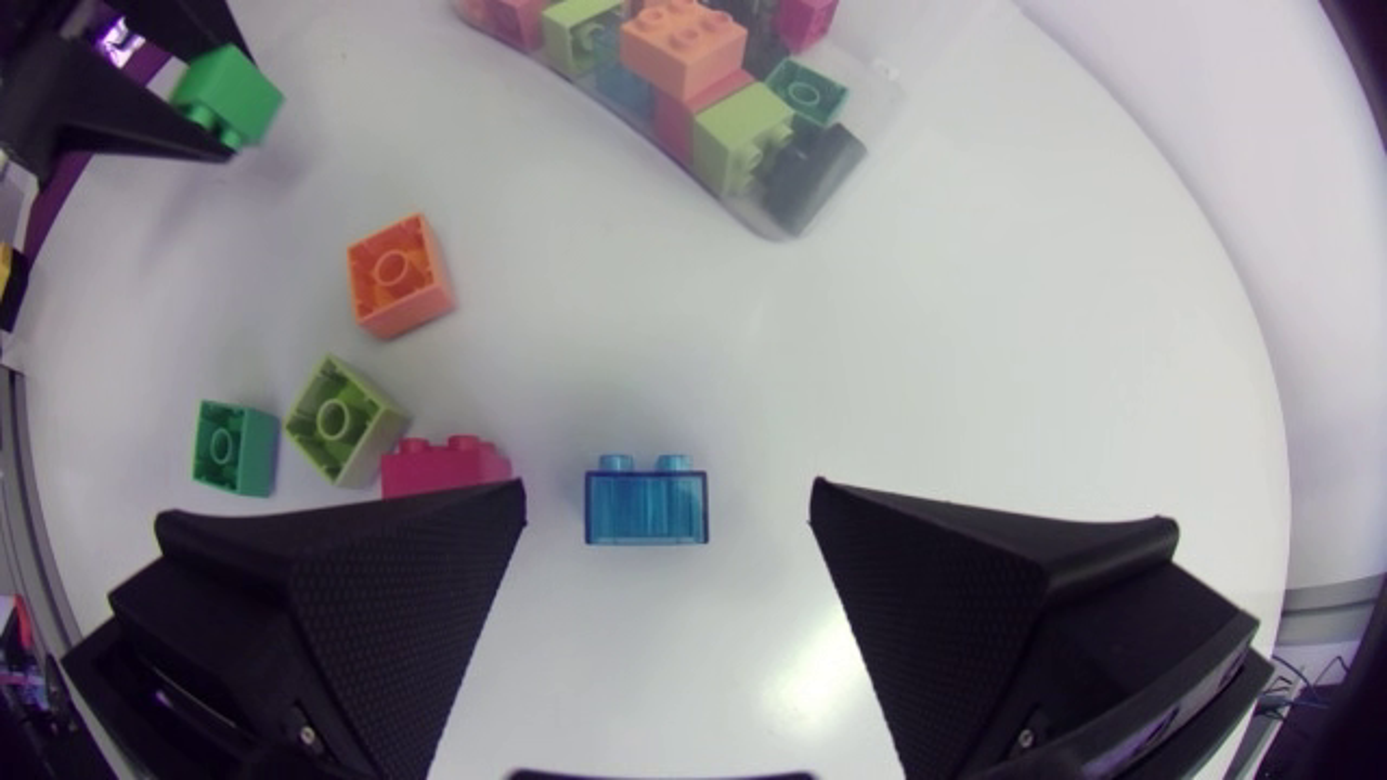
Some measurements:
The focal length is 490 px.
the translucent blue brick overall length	0.032 metres
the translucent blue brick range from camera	0.122 metres
